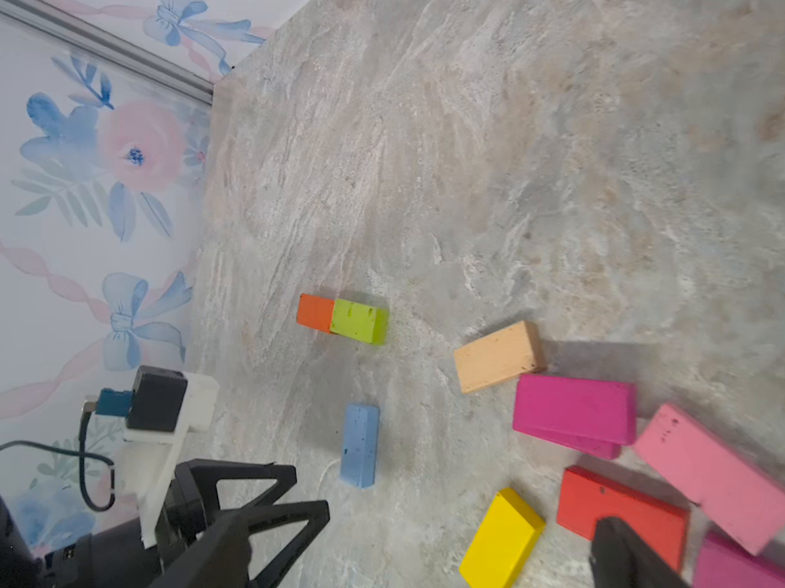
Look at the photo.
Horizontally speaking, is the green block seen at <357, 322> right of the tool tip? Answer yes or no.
no
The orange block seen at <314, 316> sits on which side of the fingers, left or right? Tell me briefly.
Looks like left.
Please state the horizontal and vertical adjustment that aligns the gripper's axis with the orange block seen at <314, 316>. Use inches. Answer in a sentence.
Move 4.5 inches to the left and 4.8 inches down.
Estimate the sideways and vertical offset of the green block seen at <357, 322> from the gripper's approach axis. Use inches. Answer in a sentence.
To center the green block seen at <357, 322> on the tool axis, the gripper moves 2.5 inches to the left and 4.1 inches down.
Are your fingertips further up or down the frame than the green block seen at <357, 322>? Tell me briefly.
In the frame, the fingertips appear further down.
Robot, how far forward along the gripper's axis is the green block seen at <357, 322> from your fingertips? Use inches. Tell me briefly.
Looks like 10.6 inches.
